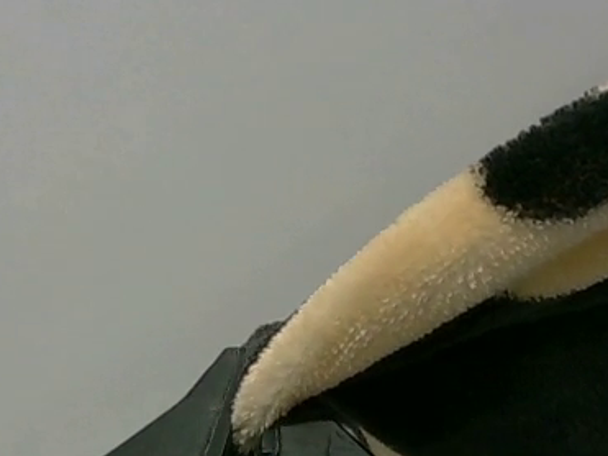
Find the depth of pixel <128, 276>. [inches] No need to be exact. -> 20 in
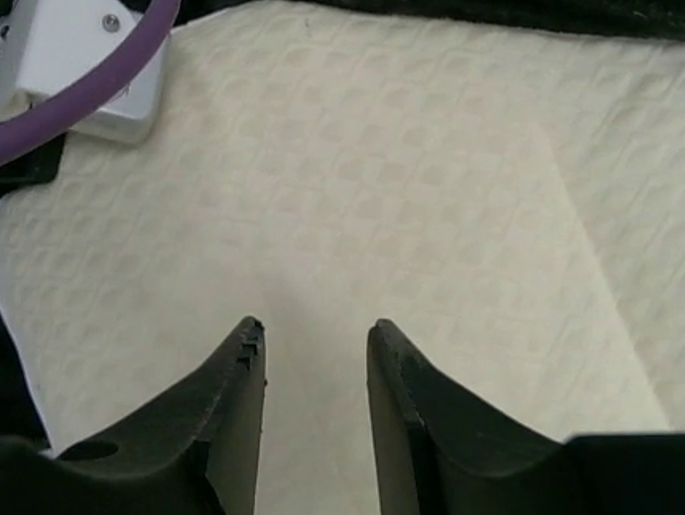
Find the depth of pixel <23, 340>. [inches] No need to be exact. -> 9 in
